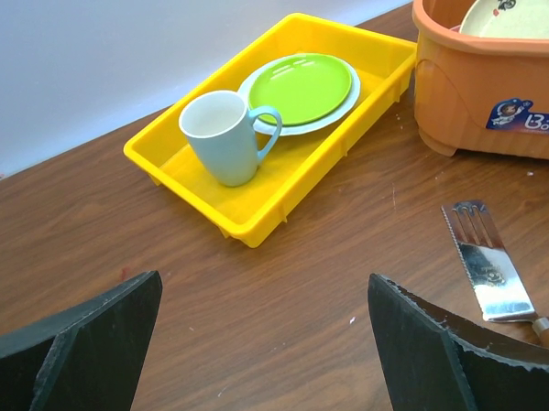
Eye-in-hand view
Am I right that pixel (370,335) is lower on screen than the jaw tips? Yes.
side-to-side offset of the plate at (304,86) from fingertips Right by 0.043m.
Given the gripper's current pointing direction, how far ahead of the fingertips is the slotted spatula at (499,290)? Approx. 0.101m.
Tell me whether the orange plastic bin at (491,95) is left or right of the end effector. Right.
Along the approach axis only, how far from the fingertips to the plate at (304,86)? Approx. 0.408m.
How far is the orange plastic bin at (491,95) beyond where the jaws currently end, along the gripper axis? Approx. 0.241m.
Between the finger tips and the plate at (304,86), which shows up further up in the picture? The plate at (304,86).
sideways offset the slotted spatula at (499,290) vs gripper Right by 0.224m.
